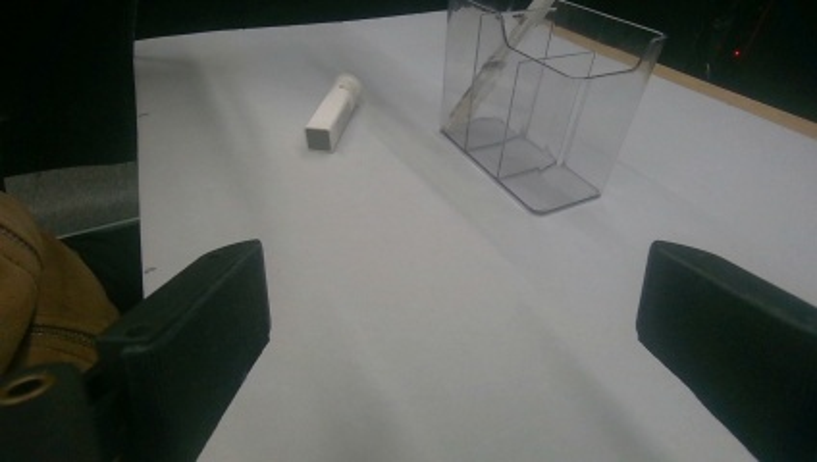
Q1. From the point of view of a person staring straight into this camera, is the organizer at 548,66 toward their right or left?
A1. left

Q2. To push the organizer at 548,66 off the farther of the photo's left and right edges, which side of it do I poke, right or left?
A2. right

